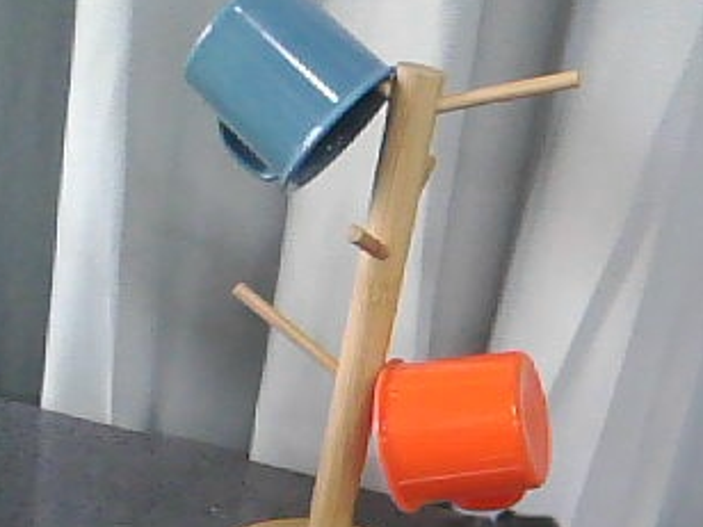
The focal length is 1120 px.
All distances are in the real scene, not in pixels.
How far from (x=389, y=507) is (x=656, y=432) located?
0.557ft

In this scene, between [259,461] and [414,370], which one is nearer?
[414,370]

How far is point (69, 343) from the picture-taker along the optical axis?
2.354ft

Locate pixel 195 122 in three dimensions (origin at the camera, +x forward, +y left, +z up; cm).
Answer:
(67.7, 8.9, 8.2)

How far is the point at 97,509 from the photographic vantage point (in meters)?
0.644

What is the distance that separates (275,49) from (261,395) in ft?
0.954

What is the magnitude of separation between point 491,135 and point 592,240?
8.7 centimetres

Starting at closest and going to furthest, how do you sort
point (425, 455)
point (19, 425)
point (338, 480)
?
1. point (425, 455)
2. point (338, 480)
3. point (19, 425)

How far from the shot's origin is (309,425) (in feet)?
2.324

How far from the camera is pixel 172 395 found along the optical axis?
74.1 centimetres

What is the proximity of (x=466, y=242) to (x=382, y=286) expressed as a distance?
0.532ft

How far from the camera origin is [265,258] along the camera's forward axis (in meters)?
0.713

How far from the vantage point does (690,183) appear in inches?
23.12

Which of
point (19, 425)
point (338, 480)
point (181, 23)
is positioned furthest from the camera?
point (19, 425)

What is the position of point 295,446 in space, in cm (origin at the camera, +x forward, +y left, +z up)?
(71.3, 3.5, -11.5)

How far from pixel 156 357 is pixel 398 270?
265 mm

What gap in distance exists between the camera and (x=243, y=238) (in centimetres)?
71.1

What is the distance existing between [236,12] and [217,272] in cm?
25.4

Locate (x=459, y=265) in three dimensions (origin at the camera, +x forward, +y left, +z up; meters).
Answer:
(0.672, -0.065, -0.001)

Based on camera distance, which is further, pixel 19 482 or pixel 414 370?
pixel 19 482

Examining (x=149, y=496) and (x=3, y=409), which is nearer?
(x=149, y=496)

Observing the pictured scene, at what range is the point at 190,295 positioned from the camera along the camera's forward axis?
724 mm

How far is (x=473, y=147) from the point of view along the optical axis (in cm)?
64.5
